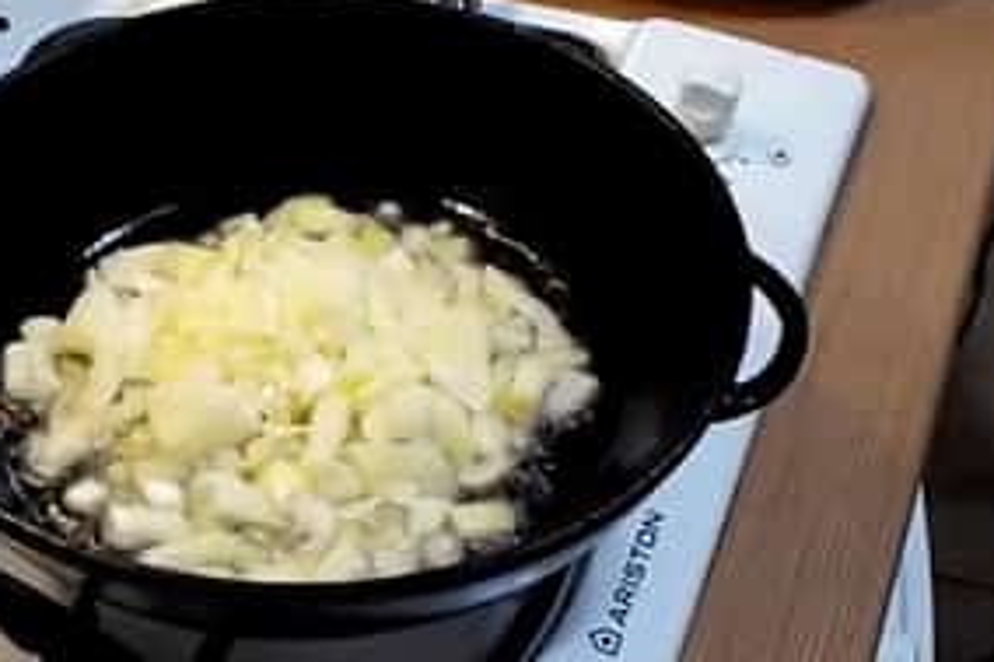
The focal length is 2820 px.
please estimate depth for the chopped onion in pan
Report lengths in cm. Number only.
93.2
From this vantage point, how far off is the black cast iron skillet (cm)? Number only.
103.3
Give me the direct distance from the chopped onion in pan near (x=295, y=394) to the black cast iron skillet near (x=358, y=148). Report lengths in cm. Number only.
13.5
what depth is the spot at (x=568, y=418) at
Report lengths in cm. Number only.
94.4
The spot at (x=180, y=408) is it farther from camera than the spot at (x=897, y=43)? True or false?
false
